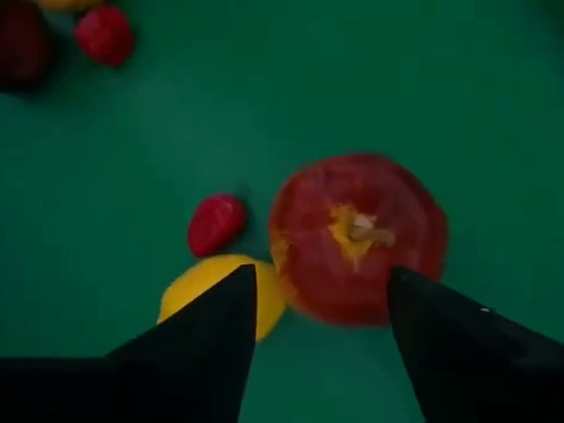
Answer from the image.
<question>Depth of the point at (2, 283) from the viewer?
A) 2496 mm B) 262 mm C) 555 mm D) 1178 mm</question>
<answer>B</answer>
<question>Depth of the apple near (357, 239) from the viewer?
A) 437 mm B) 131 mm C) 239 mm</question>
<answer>B</answer>
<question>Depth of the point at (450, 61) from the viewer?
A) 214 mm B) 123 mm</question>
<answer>A</answer>
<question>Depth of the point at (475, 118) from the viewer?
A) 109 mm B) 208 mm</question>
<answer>B</answer>
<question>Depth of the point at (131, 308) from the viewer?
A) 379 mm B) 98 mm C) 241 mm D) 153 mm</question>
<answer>C</answer>
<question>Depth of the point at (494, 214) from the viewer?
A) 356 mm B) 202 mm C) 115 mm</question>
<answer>B</answer>
